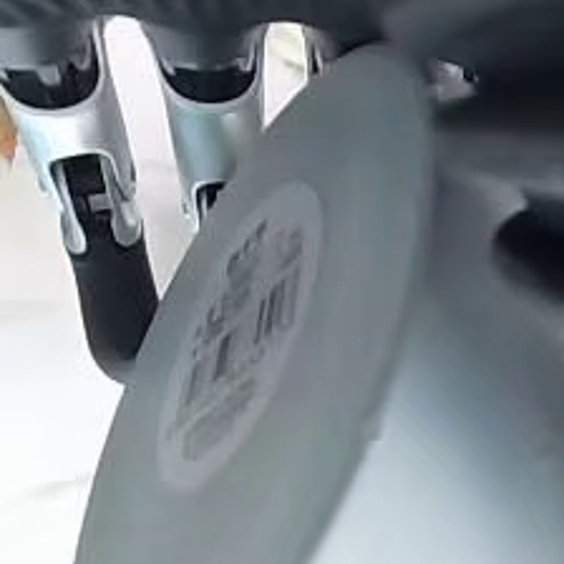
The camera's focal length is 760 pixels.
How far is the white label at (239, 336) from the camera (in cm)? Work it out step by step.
Actual span ≈ 4.4 cm
Endpoints: (177, 489), (303, 184)
Span in the image = sqrt((303 - 177)^2 + (489 - 184)^2) = 330 px
Distance = focal length * actual span / span in the image = 760 * 4.4 / 330 = 10.1 cm
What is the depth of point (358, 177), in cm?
8.9
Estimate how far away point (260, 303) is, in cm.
10.0
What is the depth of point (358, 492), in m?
0.068
